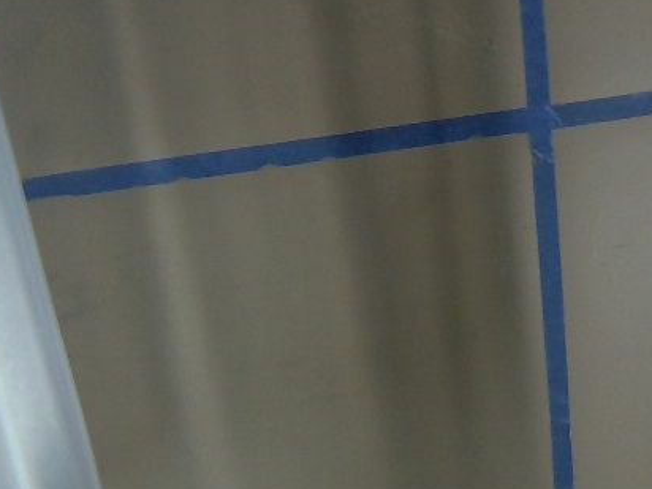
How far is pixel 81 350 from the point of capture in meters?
0.323

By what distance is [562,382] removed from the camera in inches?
13.23

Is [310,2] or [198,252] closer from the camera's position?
[310,2]

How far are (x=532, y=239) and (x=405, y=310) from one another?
64mm

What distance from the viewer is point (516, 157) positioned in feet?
1.019

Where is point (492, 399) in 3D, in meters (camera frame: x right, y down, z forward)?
(0.078, 0.072, 0.337)

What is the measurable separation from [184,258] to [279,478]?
0.371 ft

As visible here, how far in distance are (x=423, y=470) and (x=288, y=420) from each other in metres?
0.069

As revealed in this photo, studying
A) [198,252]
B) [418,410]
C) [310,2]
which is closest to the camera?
[310,2]

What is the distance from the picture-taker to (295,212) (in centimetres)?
31.2

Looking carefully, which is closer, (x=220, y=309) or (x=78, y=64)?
(x=78, y=64)

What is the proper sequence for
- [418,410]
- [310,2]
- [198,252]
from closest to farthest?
[310,2], [198,252], [418,410]

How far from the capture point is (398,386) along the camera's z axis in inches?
13.11

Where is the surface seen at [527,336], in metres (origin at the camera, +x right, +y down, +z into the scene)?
(0.092, 0.042, 0.330)

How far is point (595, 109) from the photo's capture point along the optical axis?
307 millimetres

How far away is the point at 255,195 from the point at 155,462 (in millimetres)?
132

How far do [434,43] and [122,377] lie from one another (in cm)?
19.5

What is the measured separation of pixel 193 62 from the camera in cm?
29.6

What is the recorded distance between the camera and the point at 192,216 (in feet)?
1.019

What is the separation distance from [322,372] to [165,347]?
0.070m

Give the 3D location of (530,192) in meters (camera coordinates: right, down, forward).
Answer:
(0.088, -0.023, 0.314)

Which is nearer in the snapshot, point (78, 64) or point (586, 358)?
point (78, 64)

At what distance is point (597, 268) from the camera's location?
0.324 metres
